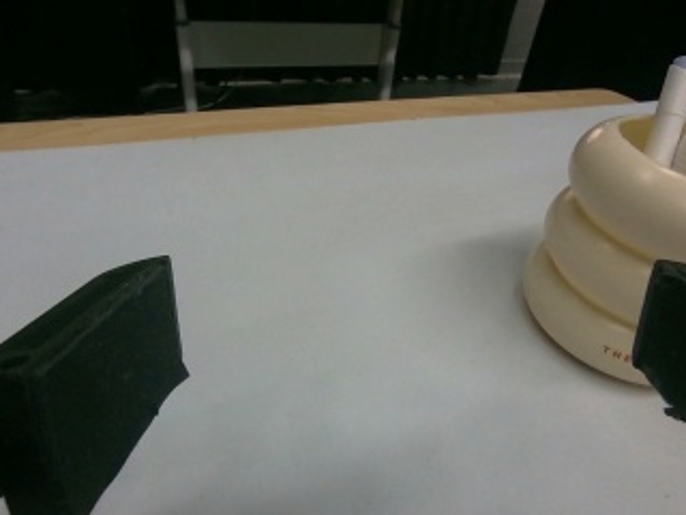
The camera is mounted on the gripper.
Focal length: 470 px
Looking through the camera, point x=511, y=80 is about 104 inches away.
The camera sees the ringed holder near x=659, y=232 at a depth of 7 inches.
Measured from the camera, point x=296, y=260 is 10 inches away.
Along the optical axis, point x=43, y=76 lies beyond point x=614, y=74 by 19 inches.
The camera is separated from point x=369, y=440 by 7 inches.
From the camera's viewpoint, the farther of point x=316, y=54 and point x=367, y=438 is point x=316, y=54.
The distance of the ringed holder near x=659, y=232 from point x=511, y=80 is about 110 inches.
